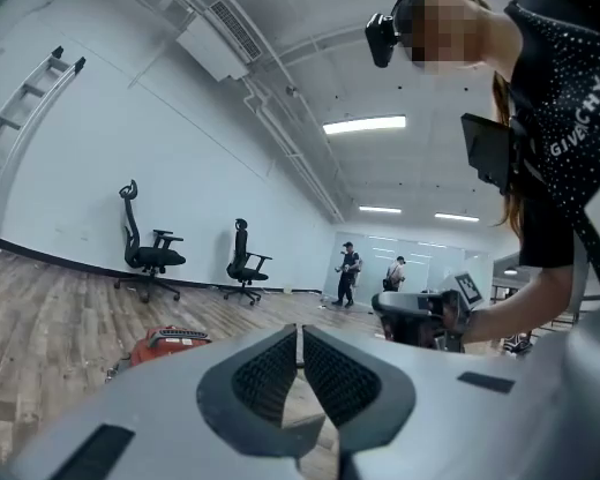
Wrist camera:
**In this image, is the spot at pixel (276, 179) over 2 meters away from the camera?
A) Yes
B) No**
A

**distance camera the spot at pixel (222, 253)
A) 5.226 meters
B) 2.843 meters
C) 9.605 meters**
B

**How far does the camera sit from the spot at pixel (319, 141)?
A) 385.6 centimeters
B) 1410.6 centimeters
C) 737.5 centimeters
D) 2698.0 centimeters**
A

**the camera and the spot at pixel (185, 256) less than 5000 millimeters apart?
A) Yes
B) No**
A

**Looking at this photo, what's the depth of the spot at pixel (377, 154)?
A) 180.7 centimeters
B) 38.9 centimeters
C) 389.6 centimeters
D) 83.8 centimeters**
C

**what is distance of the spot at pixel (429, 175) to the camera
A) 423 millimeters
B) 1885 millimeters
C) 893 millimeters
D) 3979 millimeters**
D

